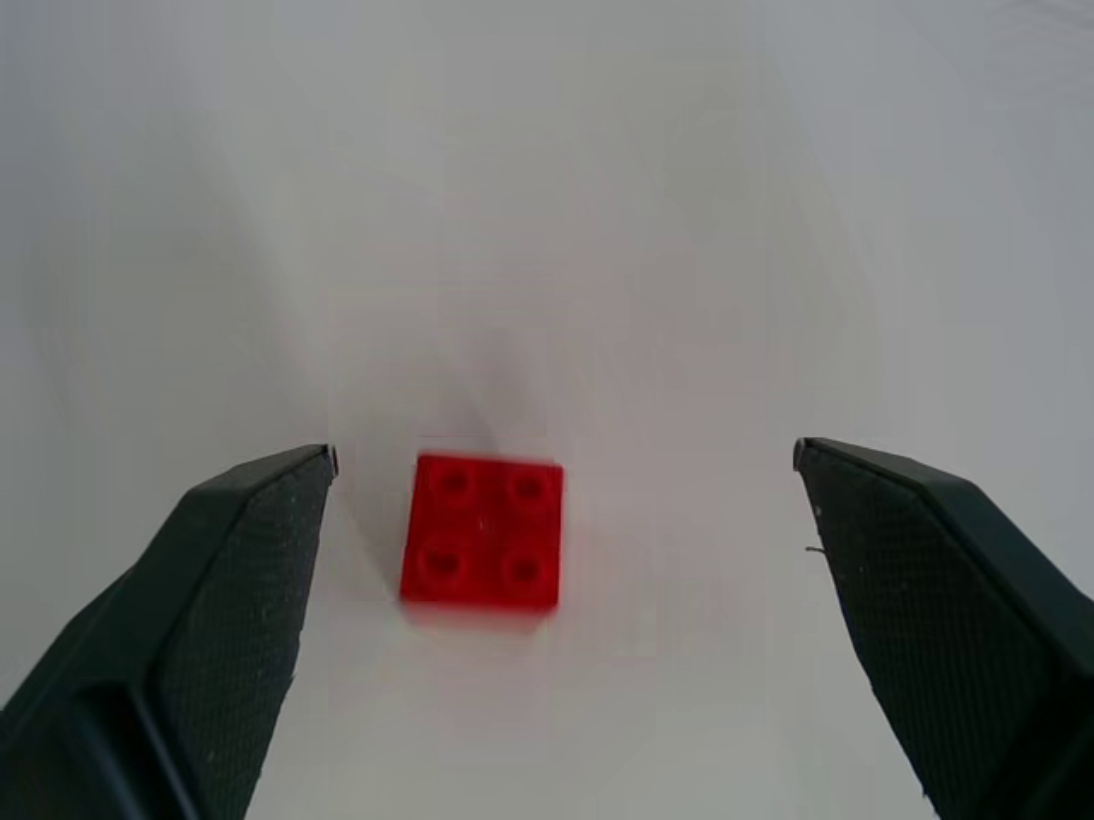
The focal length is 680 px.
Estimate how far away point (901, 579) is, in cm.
7.5
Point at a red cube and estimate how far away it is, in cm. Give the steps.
Position in the image: (484, 530)
Edges: (409, 526), (562, 541)
Span in pixels = √((562 - 409)² + (541 - 526)²) = 154 px
Physical span ≈ 3.1 cm
Distance = focal length · physical span / span in pixels = 680 · 3.1 / 154 = 13.7 cm
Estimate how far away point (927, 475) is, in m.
0.077
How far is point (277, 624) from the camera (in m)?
0.080
